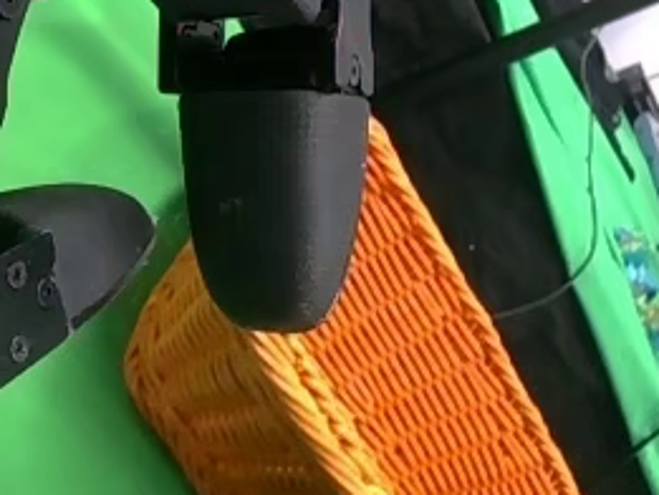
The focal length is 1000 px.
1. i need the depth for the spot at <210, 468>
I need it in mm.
approximately 374 mm
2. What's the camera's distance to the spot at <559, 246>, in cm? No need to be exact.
approximately 96 cm
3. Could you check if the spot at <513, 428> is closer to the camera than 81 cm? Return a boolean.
true
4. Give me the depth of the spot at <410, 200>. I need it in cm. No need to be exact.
approximately 48 cm
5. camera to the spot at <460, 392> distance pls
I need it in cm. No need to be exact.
approximately 51 cm
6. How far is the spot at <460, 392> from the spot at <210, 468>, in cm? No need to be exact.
approximately 17 cm
